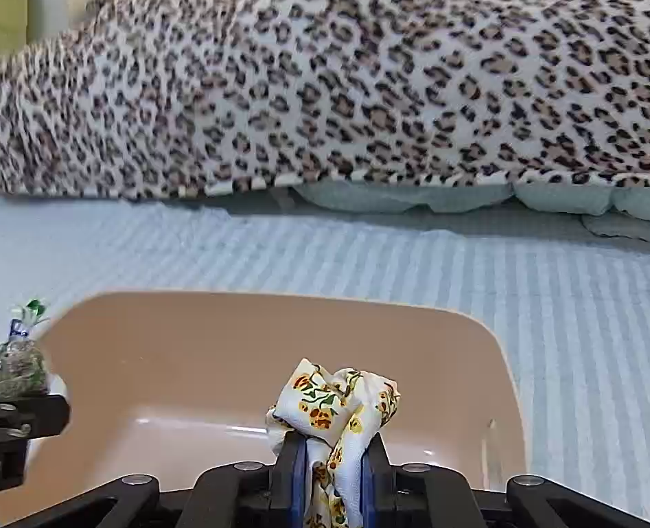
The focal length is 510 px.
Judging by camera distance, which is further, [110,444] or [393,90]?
[393,90]

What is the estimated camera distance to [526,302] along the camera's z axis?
19.43 inches

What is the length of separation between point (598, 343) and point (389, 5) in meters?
0.446

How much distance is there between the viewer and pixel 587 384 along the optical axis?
1.272 feet

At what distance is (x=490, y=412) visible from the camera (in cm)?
27.3

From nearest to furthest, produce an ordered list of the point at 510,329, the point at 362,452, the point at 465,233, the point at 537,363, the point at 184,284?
the point at 362,452
the point at 537,363
the point at 510,329
the point at 184,284
the point at 465,233

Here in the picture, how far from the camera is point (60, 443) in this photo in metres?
0.305

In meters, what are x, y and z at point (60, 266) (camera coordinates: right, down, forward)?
(-0.332, -0.005, 0.592)

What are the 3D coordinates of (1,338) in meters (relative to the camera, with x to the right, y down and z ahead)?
(-0.340, 0.067, 0.463)

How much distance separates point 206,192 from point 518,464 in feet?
1.874

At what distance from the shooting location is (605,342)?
0.433m

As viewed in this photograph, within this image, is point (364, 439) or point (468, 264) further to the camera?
point (468, 264)

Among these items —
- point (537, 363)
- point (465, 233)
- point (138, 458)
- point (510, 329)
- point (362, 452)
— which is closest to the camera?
point (362, 452)

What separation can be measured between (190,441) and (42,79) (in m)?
0.696

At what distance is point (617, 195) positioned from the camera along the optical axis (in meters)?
0.589

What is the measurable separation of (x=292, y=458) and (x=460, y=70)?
0.536 meters

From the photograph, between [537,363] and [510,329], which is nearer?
[537,363]

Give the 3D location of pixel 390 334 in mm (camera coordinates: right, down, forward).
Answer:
(41, 44, 324)

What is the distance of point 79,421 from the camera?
1.081 ft

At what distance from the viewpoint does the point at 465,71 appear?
1.779 feet

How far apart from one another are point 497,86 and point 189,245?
41.1cm

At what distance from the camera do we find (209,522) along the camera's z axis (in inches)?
2.82

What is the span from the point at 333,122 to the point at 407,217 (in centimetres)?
15.9
